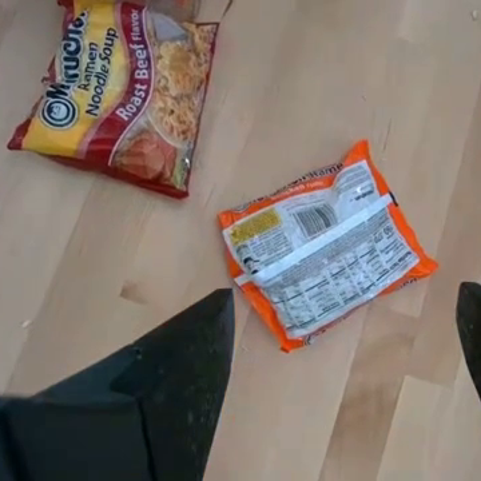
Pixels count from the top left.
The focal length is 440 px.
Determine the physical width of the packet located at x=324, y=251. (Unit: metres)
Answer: 0.146 m or so.
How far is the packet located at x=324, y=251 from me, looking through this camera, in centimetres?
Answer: The packet located at x=324, y=251 sits about 32.1 cm away.
